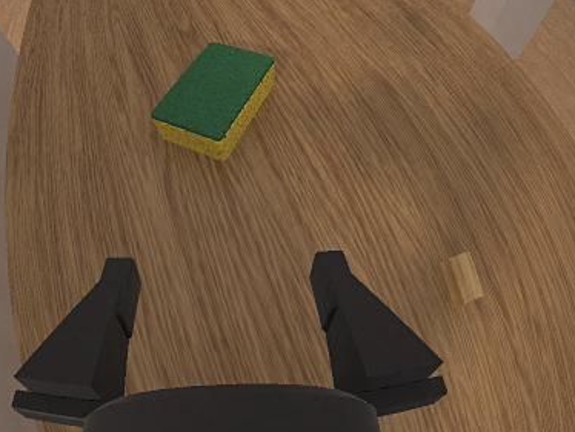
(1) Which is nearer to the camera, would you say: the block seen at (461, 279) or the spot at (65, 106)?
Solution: block seen at (461, 279)
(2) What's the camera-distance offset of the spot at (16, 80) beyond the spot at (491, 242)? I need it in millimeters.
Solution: 57
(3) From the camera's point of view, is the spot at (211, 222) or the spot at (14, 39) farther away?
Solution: spot at (14, 39)
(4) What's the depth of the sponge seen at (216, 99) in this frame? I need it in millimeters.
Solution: 277
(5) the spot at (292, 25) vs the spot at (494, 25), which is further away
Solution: spot at (494, 25)
